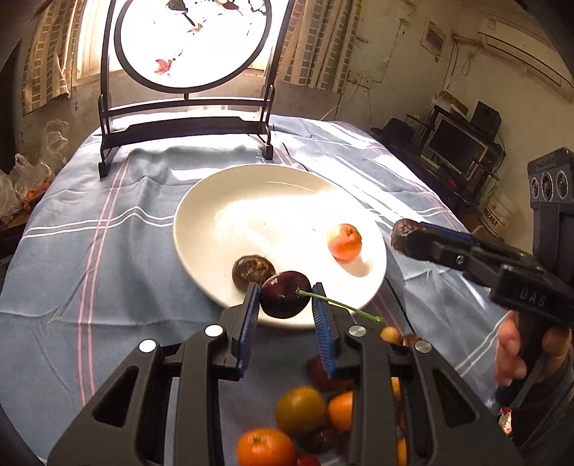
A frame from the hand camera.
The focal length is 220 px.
measured depth of the small orange tangerine at (344, 242):
245 millimeters
pixel of the dark wrinkled passion fruit:
(253, 271)
nearer item, the blue striped cloth at (108, 251) vs pixel (266, 125):
The blue striped cloth at (108, 251)
closer one (pixel (297, 407), pixel (418, 80)):
Pixel (297, 407)
camera proximity pixel (374, 247) vs pixel (256, 385):
Pixel (256, 385)
